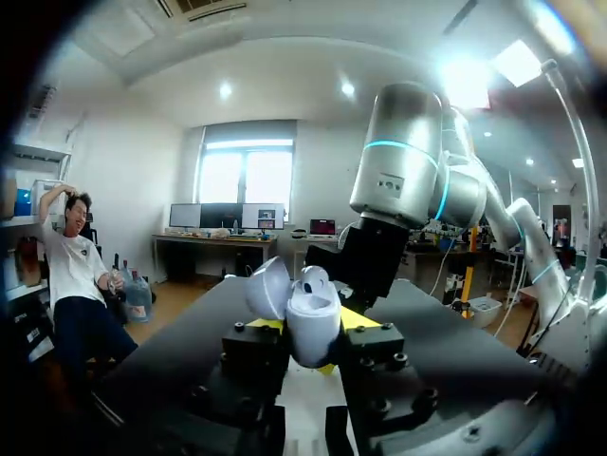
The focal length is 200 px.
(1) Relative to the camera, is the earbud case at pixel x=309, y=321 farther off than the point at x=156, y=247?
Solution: No
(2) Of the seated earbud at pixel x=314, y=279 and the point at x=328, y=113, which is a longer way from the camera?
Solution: point at x=328, y=113
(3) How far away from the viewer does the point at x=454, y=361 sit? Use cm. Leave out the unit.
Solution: 21.3
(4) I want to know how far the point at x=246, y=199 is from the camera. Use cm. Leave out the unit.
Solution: 290.8
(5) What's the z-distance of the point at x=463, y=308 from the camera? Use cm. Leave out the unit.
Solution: 78.0
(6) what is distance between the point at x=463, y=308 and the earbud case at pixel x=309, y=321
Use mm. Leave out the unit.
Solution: 1124
